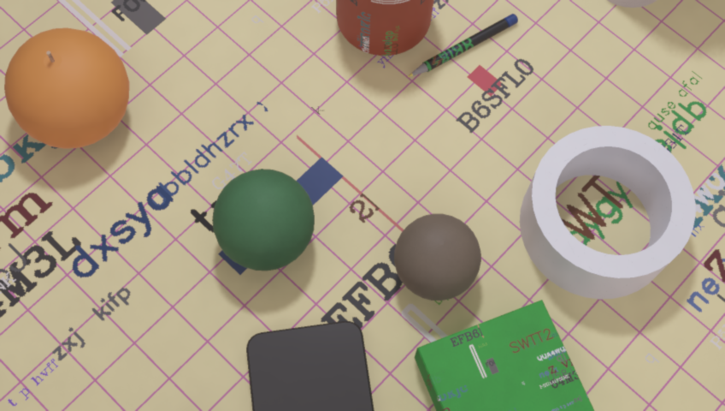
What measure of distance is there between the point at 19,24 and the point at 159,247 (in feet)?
0.692

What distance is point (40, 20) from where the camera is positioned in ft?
2.396

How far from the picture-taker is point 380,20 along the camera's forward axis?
67.3 cm

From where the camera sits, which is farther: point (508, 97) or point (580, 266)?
point (508, 97)

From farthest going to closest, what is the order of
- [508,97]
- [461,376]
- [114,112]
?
[508,97] > [114,112] > [461,376]

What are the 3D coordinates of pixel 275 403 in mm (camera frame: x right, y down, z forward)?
(-55, 126, 622)

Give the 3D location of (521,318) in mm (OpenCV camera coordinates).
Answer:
(101, 72, 623)

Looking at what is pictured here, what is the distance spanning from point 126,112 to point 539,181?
0.974ft

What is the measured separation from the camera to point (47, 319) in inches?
25.48

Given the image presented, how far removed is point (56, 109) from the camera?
2.073 feet

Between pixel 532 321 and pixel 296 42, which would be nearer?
pixel 532 321

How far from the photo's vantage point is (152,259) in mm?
664

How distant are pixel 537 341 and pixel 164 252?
0.256 m

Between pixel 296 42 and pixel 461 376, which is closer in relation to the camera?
pixel 461 376

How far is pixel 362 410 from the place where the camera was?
0.621 meters

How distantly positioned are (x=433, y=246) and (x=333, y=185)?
0.349 ft

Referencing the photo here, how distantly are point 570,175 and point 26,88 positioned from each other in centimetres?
37.1

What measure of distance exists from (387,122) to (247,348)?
192 mm

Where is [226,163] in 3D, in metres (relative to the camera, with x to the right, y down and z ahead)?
(-0.096, -0.029, 0.691)

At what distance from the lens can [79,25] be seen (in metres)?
0.729

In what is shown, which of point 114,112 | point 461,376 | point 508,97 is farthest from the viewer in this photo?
point 508,97

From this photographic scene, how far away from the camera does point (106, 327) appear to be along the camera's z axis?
646 millimetres

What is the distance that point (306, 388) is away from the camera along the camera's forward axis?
62.6 cm
